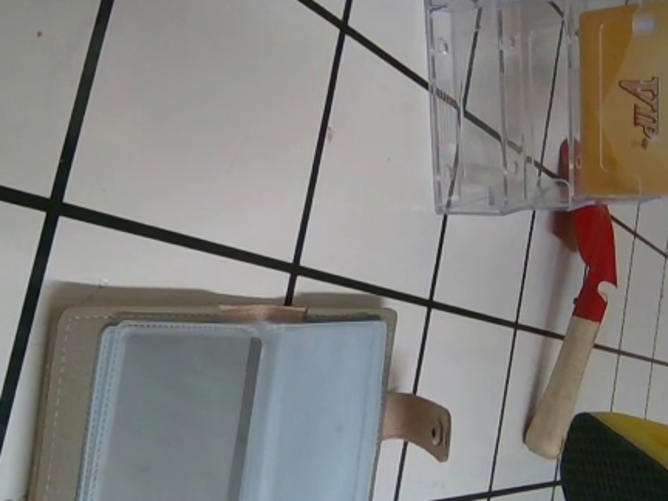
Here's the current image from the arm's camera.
[INFO] the gold VIP card L/R of the jaws: Right.
[INFO] gripper advance to level with the gold VIP card: 211 millimetres.
[INFO] Own-frame vertical gripper shift toward the gold VIP card: Up.
